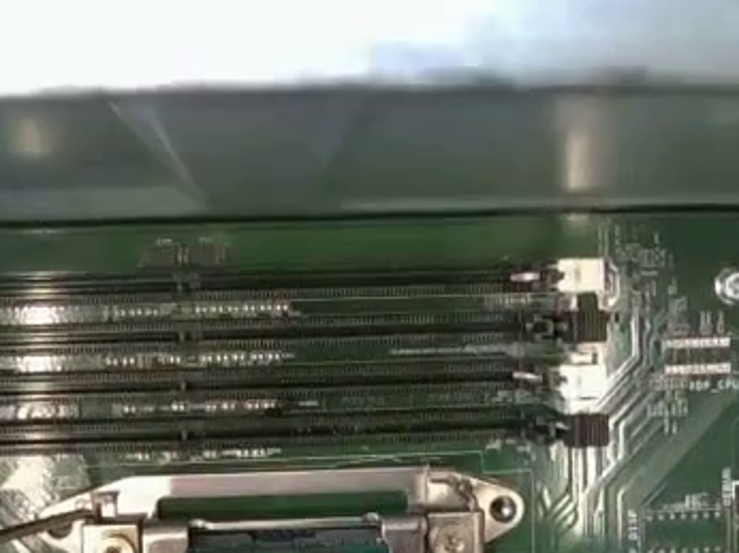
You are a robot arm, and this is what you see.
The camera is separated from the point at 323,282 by 18 centimetres.
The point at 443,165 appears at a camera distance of 13 centimetres.
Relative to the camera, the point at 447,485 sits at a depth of 18 centimetres.
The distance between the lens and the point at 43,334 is 17 centimetres.
